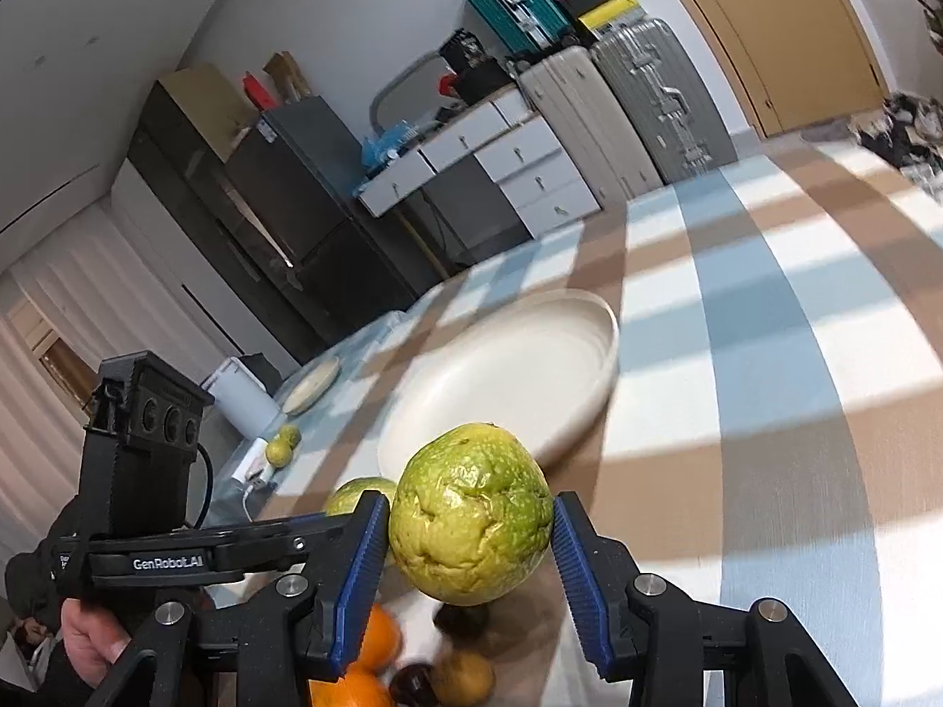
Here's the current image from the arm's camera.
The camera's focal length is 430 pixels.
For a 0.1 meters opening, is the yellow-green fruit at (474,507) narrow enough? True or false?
True.

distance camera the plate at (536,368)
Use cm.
Roughly 32.4 centimeters.

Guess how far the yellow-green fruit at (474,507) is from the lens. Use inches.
Roughly 4.1 inches.

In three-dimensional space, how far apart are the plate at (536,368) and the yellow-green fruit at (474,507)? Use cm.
Roughly 23.0 centimeters.

